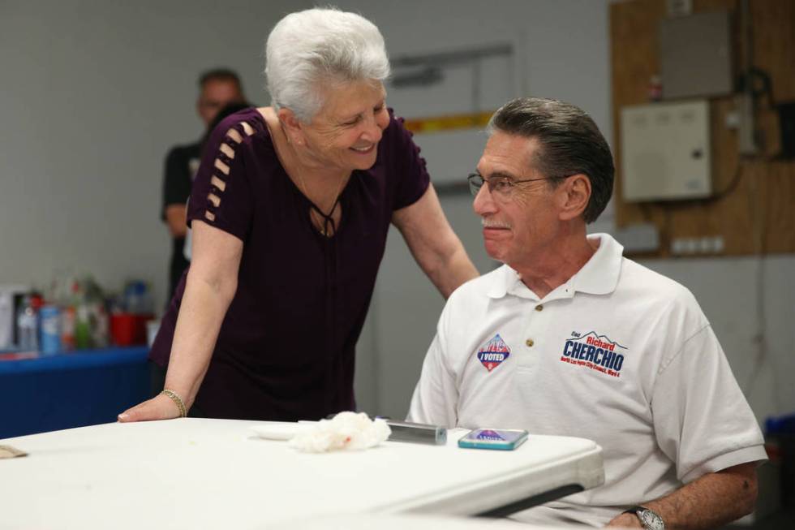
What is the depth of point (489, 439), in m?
1.251
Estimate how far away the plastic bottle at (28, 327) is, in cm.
436.3
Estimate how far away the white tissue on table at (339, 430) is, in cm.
127.2
